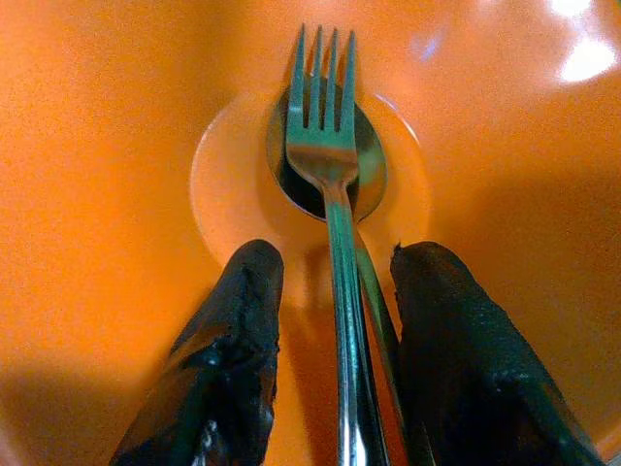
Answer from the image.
What's the distance from my viewpoint to the spot at (240,98)? (Unit: cm) A rough figure will do.
Answer:
Roughly 14 cm.
Depth of the spoon at (374,175) from the viewer? (Unit: cm) A rough figure will do. Write "unknown" for anything that's not in the picture.
Answer:
Looks like 14 cm.
How far apart, point to point, are the spot at (584,137) and the spot at (253,208)? (Unit: cm) A rough figure will do.
Answer:
Roughly 11 cm.
